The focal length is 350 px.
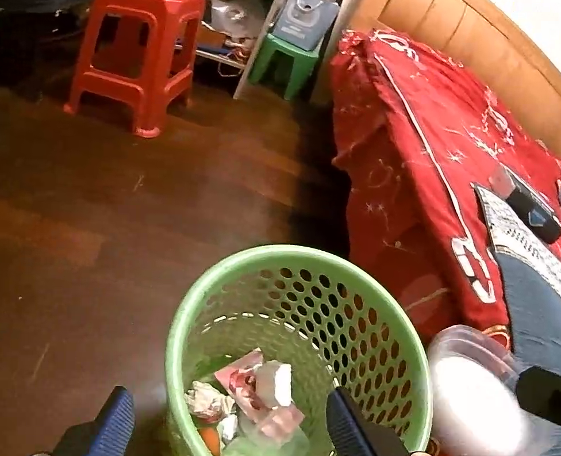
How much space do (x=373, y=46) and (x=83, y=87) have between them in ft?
3.316

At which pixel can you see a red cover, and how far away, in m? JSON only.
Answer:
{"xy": [430, 141], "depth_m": 0.654}

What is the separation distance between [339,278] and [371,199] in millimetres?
392

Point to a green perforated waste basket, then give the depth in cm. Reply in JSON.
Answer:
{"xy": [298, 279], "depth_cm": 39.4}

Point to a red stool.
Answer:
[137,55]

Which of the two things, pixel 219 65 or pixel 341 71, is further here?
pixel 219 65

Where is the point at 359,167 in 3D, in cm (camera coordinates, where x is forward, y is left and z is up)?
(85.6, -19.6, 15.4)

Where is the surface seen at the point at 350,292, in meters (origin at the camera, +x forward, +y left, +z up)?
(0.390, -0.079, -0.070)

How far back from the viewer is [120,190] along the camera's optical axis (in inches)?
34.49

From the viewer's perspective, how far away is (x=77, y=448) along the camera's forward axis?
0.063m

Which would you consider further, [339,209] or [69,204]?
[339,209]

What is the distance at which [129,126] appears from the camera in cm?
107.6

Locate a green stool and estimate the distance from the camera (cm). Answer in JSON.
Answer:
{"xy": [294, 54], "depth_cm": 155.3}

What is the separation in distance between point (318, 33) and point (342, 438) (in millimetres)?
1787

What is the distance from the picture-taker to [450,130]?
0.724 meters

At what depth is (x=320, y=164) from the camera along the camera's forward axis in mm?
1405

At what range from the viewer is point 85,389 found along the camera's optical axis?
1.714 ft

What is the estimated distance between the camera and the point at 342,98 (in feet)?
3.868

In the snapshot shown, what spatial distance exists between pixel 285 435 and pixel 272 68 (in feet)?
5.525

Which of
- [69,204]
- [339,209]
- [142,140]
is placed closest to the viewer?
[69,204]

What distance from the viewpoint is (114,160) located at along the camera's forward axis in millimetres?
944
